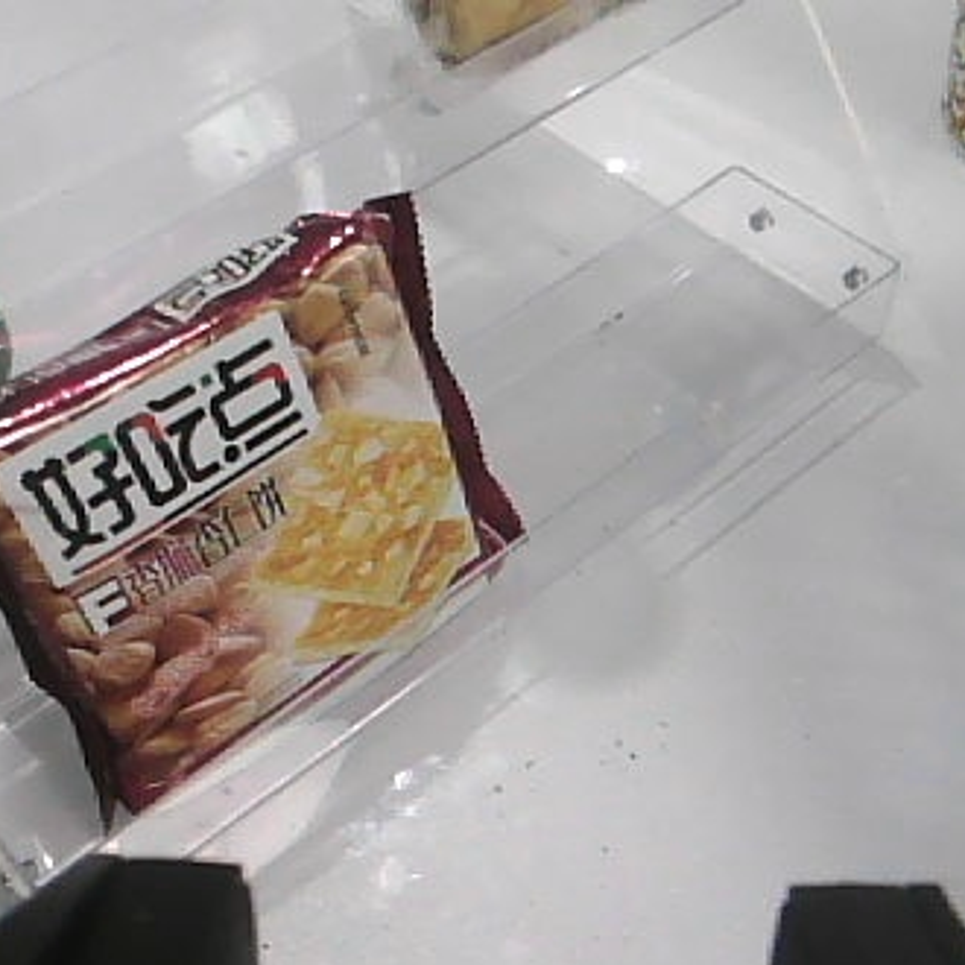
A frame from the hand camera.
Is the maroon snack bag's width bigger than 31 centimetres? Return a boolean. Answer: False
